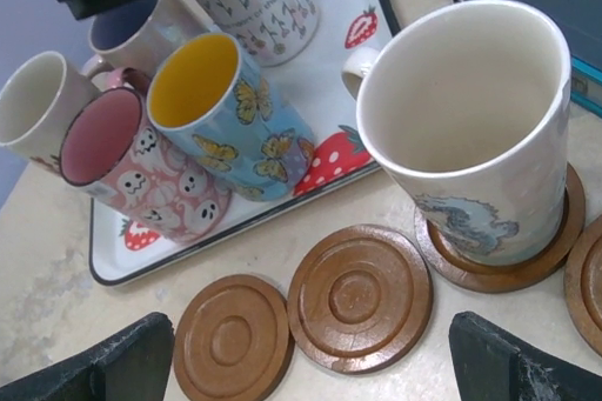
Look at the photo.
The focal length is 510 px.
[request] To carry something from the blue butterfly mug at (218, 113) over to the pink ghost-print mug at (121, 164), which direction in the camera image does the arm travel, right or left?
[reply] Left.
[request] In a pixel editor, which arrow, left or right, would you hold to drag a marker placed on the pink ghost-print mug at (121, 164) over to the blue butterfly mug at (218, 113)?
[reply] Right.
